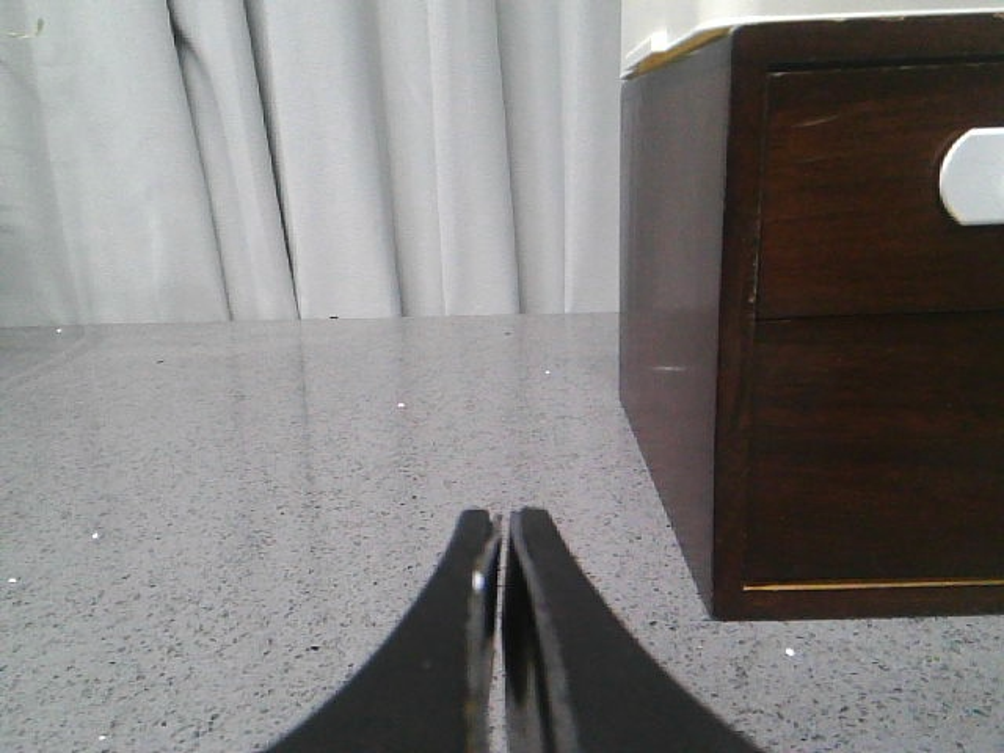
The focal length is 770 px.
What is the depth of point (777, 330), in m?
0.264
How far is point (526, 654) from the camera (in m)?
0.084
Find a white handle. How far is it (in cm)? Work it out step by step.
Location: (973, 174)
Endpoints: (971, 129), (971, 225)
Apparent span = 225 - 129 = 96 px
True span ≈ 3.0 cm
Distance from the camera = focal length · true span / apparent span = 770 · 3.0 / 96 = 24.1 cm
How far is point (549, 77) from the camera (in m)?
0.719
